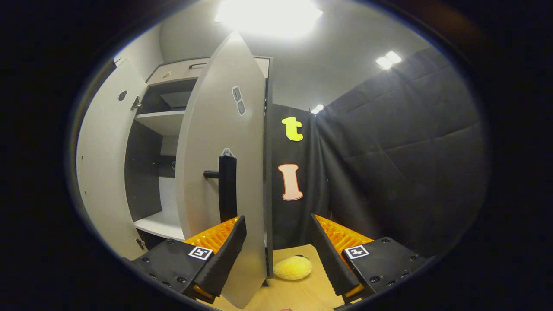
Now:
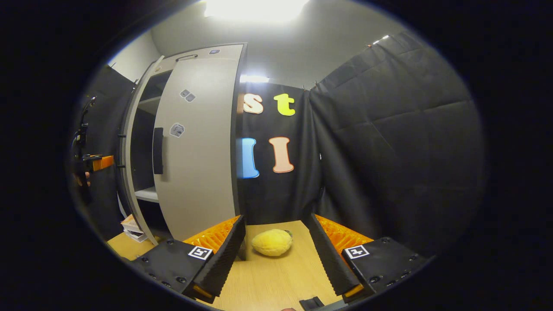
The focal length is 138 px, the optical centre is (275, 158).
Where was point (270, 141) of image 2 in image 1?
[279, 168]
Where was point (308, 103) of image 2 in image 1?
[315, 128]
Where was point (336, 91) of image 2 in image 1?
[347, 117]
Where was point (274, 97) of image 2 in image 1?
[282, 120]
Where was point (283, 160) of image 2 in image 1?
[292, 188]
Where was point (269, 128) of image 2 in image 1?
[278, 153]
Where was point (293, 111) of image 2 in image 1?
[301, 136]
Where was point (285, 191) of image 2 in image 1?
[294, 218]
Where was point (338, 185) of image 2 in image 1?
[347, 211]
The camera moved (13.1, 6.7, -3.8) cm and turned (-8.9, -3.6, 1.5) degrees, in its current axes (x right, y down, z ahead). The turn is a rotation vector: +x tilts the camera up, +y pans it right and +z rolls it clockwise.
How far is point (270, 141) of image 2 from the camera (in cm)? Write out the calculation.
Match in image 1: (279, 168)
Lens distortion: small
With the camera's turn undone = (279, 168) rotated by (8.9, 3.6, -1.5) degrees = (288, 146)
Parallax in x = 288 - 270 = 18 px
Pixels from centre = 288 - 275 = 13 px
Depth = (focal length * move right - pixels from centre * move ahead) / parallax = (138 * 13.1 - 13 * (-3.8)) / 18 = (1807.8 - (-49.4)) / 18 = 1857.2 / 18 = 103.2 cm
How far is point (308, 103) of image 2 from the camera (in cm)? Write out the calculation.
Match in image 1: (315, 128)
Lens distortion: too large to triangulate
Depth by eye: about 117.5 cm
